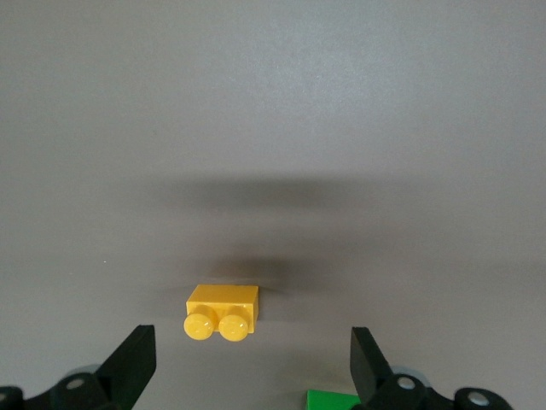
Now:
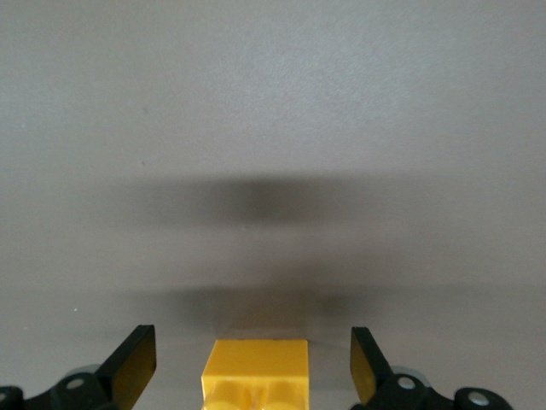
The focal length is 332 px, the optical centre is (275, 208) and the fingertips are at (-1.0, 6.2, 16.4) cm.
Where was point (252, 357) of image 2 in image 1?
[220, 293]
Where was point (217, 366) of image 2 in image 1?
[197, 297]
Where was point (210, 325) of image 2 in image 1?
[195, 273]
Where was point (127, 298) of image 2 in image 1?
[142, 255]
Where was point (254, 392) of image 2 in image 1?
[219, 311]
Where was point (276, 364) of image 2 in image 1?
[235, 297]
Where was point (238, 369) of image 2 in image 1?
[210, 299]
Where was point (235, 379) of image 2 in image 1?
[207, 304]
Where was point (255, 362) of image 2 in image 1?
[222, 296]
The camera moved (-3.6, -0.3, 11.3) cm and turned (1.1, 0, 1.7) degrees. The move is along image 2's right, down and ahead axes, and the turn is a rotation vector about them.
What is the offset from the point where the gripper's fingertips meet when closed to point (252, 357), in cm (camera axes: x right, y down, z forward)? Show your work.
In image 1: (220, 293)
Lens distortion: small
Without the rotation = (220, 293) rotated by (-1.1, 0, -1.7) degrees = (222, 301)
Parallax in y = 301 - 357 = -56 px
Pixels from centre = 301 - 208 = 93 px
Depth = (focal length * move down - pixels from centre * move ahead) / parallax = (332 * (-0.3) - 93 * 11.3) / (-56) = (-99.6 - 1050.9) / (-56) = -1150.5 / (-56) = 20.5 cm
Right of the camera = (x - centre x) * depth / focal length = (252 - 275) * 20.5 / 332 = -1.4 cm
Down from the camera = (y - centre y) * depth / focal length = (357 - 208) * 20.5 / 332 = 9.2 cm
Offset = (right, down, depth) - fingertips = (-1.4, 9.2, 20.5) - (-1.0, 6.2, 16.4) = (-0.4, 3.0, 4.1) cm
Between the fingers? no
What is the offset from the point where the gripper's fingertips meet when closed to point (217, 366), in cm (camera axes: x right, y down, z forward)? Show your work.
In image 1: (197, 297)
Lens distortion: small
Without the rotation = (197, 297) rotated by (-1.1, 0, -1.7) degrees = (199, 306)
Parallax in y = 306 - 366 = -60 px
Pixels from centre = 306 - 208 = 98 px
Depth = (focal length * move down - pixels from centre * move ahead) / parallax = (332 * (-0.3) - 98 * 11.3) / (-60) = (-99.6 - 1107.4) / (-60) = -1207 / (-60) = 20.1 cm
Right of the camera = (x - centre x) * depth / focal length = (217 - 275) * 20.1 / 332 = -3.5 cm
Down from the camera = (y - centre y) * depth / focal length = (366 - 208) * 20.1 / 332 = 9.6 cm
Offset = (right, down, depth) - fingertips = (-3.5, 9.6, 20.1) - (-1.0, 6.2, 16.4) = (-2.5, 3.4, 3.7) cm
Between the fingers? no
